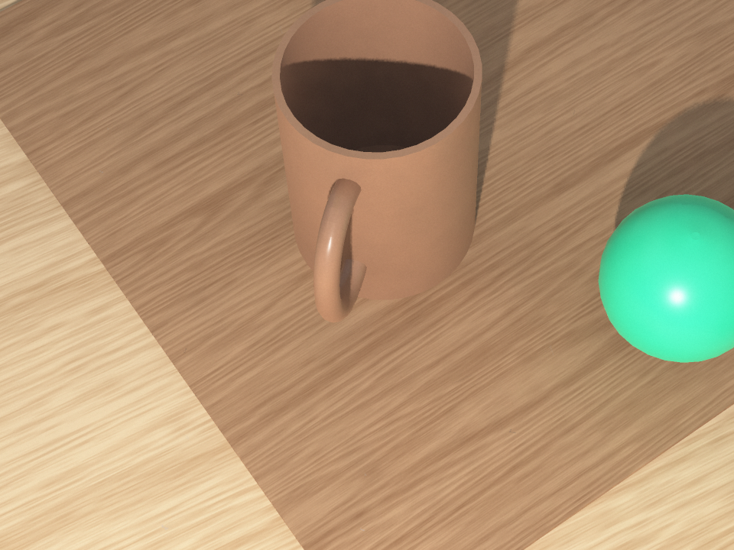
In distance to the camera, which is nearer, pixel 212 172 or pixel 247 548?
pixel 247 548

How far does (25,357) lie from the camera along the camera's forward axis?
66.4cm

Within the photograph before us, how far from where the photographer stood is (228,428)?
2.108ft

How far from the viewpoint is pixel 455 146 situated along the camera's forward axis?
0.589 m

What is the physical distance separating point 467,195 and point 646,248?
0.076 m

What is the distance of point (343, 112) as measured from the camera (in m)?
0.673

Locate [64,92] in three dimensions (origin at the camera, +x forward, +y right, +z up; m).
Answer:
(0.726, -0.138, 0.083)

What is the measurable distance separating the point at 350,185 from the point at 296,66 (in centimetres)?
6.2

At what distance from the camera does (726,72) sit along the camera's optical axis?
0.719m

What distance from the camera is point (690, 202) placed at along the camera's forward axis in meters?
0.616

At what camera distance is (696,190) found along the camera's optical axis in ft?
2.262

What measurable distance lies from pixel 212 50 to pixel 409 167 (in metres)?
0.187

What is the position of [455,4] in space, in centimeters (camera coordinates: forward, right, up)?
(74.3, 4.1, 12.6)

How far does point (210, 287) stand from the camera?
26.55 inches

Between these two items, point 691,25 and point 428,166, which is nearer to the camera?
point 428,166

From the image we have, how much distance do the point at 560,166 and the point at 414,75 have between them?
0.286 ft

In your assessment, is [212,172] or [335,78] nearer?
[335,78]
